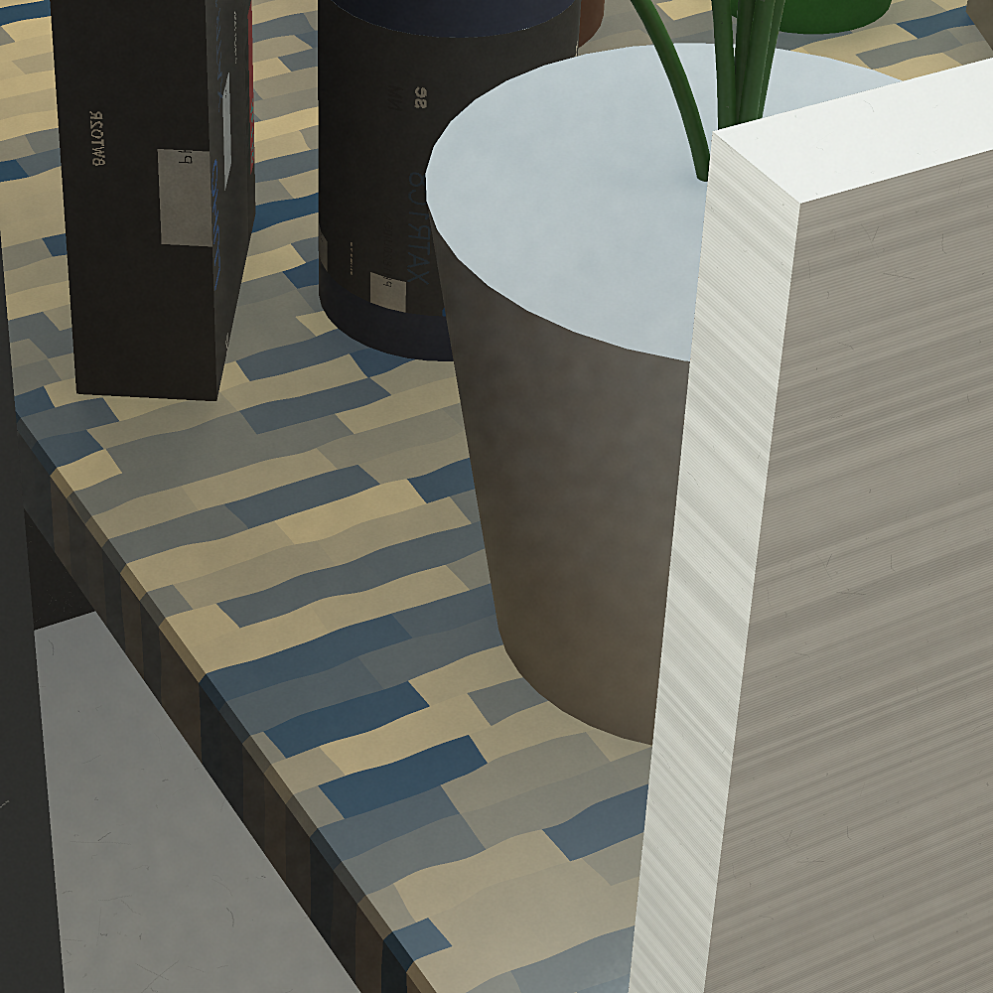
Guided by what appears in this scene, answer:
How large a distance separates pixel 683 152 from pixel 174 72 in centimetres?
14.1

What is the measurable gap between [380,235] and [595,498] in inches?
6.93

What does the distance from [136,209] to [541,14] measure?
0.377ft

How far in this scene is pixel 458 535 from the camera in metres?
0.694

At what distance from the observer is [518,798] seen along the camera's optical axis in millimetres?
618

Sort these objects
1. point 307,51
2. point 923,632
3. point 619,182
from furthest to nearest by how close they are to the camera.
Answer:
point 307,51 > point 619,182 > point 923,632

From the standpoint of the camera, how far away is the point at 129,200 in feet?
2.290

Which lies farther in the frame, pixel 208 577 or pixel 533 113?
pixel 208 577

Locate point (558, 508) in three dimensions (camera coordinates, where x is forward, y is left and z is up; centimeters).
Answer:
(59.3, -1.3, -0.3)

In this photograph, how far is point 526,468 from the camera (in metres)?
0.592

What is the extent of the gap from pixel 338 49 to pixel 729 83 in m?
0.164

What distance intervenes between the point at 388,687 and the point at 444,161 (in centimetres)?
12.8

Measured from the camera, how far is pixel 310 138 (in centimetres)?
84.9

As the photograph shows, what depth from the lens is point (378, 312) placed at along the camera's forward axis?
75.1 centimetres

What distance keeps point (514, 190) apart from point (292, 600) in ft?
0.432

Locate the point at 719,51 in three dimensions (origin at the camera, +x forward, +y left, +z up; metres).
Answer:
(0.575, -0.047, 0.093)

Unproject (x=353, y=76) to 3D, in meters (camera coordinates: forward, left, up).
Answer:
(0.713, 0.037, 0.109)

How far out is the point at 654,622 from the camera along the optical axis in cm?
60.3

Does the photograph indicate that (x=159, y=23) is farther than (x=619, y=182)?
Yes

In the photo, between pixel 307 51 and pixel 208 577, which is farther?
pixel 307 51

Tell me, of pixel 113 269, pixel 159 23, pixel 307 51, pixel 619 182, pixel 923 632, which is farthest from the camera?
pixel 307 51

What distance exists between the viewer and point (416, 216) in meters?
0.728

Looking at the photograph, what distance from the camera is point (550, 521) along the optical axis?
0.598m
